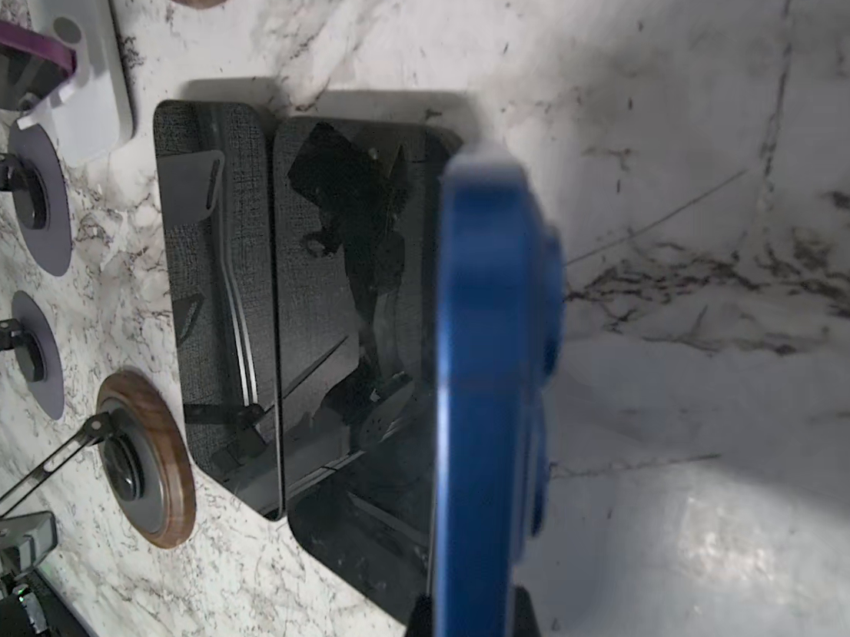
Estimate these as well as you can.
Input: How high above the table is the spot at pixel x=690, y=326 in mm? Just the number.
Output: 0
